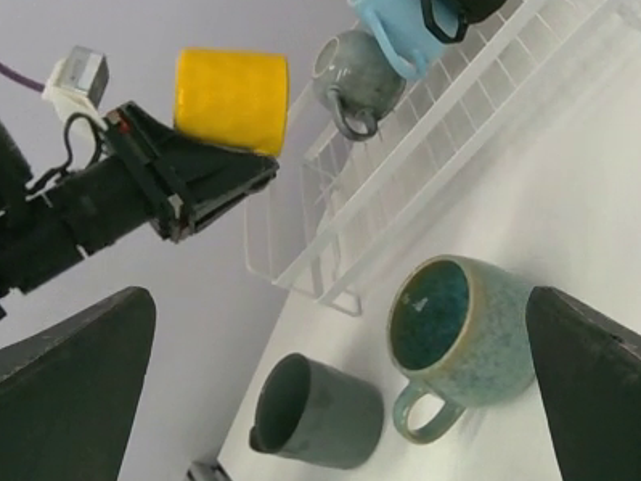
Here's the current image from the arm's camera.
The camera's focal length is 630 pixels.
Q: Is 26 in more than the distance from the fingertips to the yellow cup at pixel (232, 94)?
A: yes
